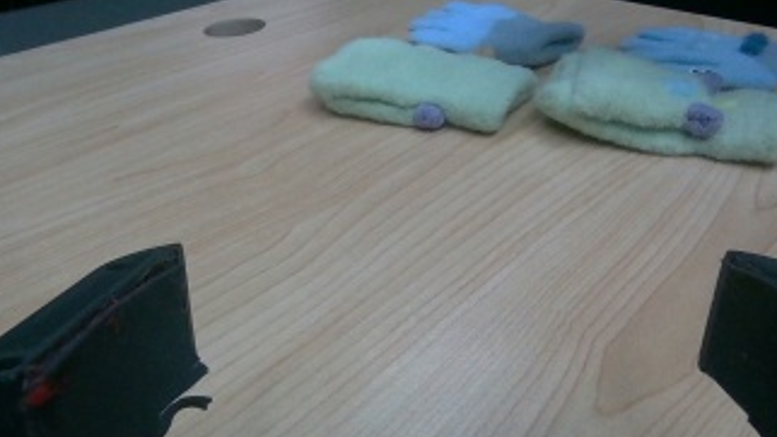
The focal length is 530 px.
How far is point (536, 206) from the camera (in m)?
0.218
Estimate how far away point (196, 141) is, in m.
0.273
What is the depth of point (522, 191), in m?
0.227
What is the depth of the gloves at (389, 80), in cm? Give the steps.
Actual span ≈ 11.0 cm
Edges: (317, 66), (518, 106)
Apparent span = √((518 − 317)² + (106 − 66)²) = 205 px
Distance from the camera = focal length × actual span / apparent span = 530 × 11.0 / 205 = 28.4 cm
